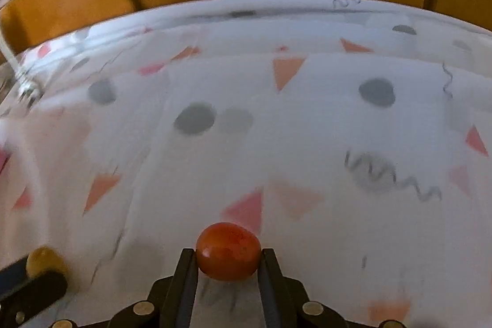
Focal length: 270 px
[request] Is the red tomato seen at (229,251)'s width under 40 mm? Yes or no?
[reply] Yes
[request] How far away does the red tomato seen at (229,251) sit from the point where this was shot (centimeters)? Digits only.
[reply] 11.0
